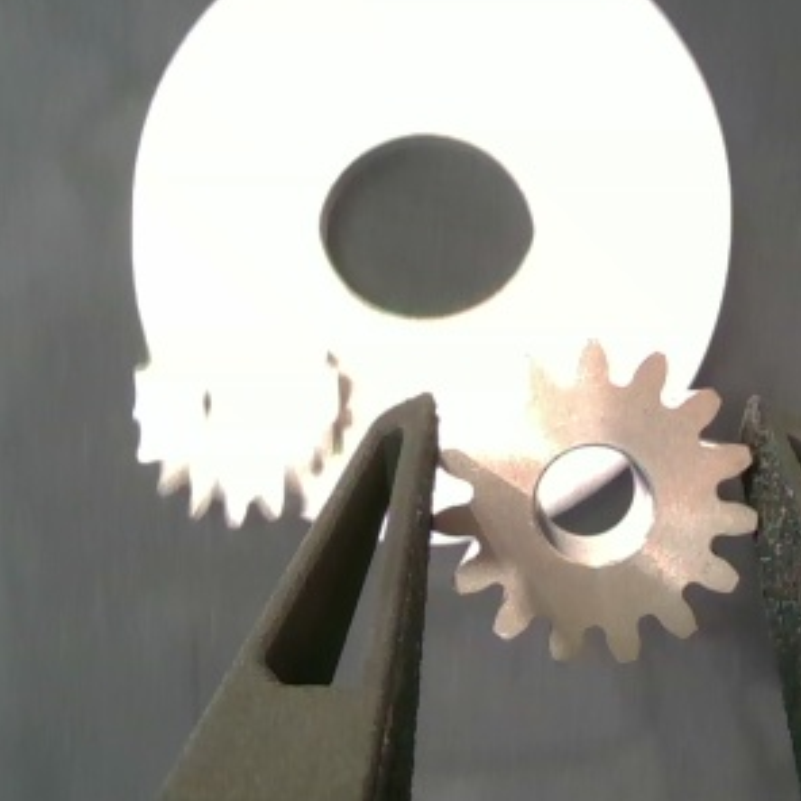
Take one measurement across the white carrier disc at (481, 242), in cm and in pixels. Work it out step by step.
Physical size ≈ 13.6 cm
Endpoints: (133, 242), (729, 242)
Size in pixels = 729 − 133 = 596 px
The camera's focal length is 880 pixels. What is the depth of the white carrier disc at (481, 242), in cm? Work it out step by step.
Distance from the camera = focal length × physical size / size in pixels = 880 × 13.6 / 596 = 20.1 cm
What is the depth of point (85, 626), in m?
0.21
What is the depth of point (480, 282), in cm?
20.5
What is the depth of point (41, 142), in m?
0.21
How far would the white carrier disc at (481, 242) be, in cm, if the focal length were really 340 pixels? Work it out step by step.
Distance from the camera = focal length × physical size / size in pixels = 340 × 13.6 / 596 = 7.8 cm
